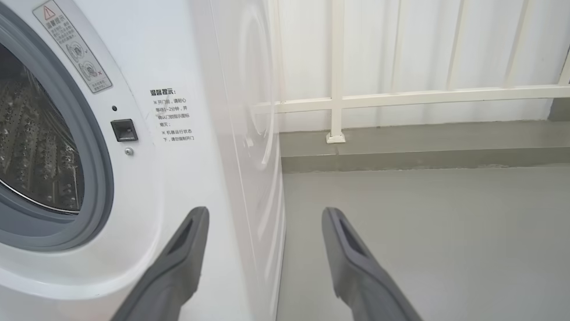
[request] Depth comparison between the point at (x=172, y=102) and the point at (x=531, y=58): which is farther?
[reply] point at (x=531, y=58)
[request] What is the true 3D distance from the point at (x=286, y=190) to the point at (x=531, y=58), in meters? Just the number.
[reply] 1.089
[request] How big is the depth gap between the point at (x=100, y=271) and the point at (x=166, y=4), in meters? Just the number.
[reply] 0.164
[request] Estimate how far from the lens the point at (x=446, y=301) is. Give it in meters. Just the number.
[reply] 0.631
[request] Please compute the straight-line distance between the point at (x=441, y=253) and the point at (x=172, y=102). Give it in meters. Just the number.
[reply] 0.782
[request] Which one is closer to the lens, the point at (x=286, y=190) or the point at (x=441, y=253), in this image?
[reply] point at (x=441, y=253)
